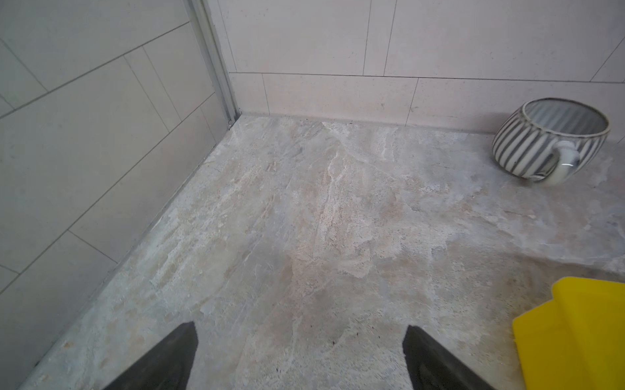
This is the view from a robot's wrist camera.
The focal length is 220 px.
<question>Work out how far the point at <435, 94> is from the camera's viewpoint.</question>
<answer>Approximately 397 millimetres</answer>
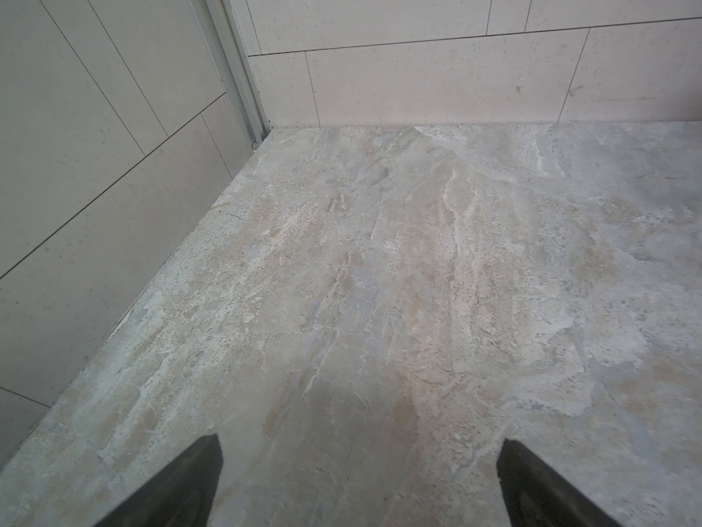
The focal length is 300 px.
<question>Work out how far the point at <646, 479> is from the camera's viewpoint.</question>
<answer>Approximately 121 millimetres</answer>
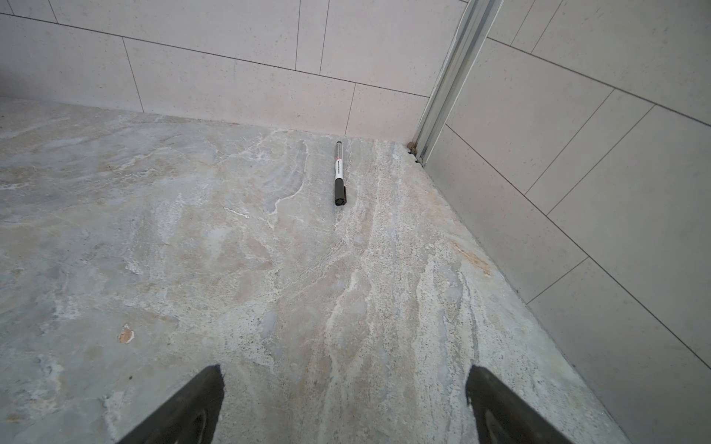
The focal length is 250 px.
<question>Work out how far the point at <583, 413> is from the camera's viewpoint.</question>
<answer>Approximately 185 millimetres</answer>
